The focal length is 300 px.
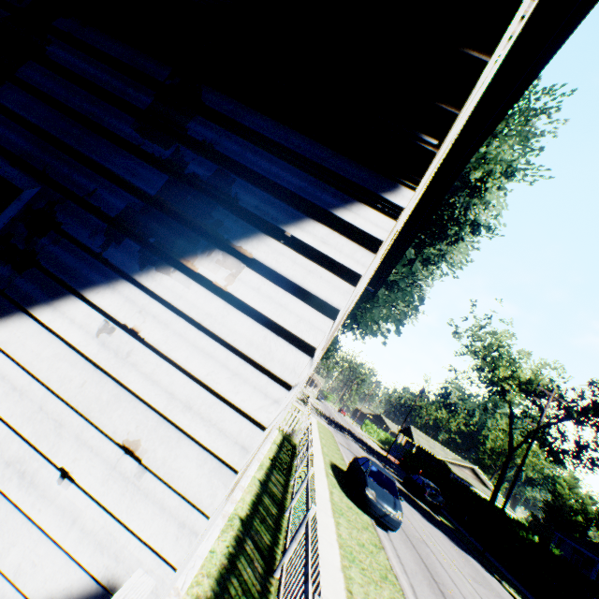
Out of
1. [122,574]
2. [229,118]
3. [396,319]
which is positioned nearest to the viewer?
[122,574]

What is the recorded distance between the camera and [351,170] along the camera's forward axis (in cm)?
186

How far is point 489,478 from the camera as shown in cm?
7425

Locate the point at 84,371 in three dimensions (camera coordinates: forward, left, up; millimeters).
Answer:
(1592, 1142, -381)

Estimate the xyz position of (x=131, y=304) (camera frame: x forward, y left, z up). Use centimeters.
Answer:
(168, 94, -3)

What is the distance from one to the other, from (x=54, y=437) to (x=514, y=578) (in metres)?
27.6

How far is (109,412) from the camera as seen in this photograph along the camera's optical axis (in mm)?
1534

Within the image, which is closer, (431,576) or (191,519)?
(191,519)

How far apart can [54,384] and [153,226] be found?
1.00 m

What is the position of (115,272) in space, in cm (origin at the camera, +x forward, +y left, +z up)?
(173, 106, 15)

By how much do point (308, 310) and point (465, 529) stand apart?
34725 millimetres

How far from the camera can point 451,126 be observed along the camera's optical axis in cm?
138

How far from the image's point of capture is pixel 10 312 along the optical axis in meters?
1.69

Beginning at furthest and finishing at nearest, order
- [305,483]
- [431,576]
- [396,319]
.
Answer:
[396,319] → [431,576] → [305,483]

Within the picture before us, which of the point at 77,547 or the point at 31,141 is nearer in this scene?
the point at 77,547

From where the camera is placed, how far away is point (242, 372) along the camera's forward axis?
5.14 ft

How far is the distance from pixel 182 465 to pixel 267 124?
206 centimetres

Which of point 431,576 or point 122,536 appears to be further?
point 431,576

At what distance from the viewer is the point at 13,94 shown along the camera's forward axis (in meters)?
2.11

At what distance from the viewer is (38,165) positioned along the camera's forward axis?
6.37 ft

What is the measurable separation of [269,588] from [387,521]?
8492 mm

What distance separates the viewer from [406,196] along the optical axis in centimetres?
181

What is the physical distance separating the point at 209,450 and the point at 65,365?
35.6 inches
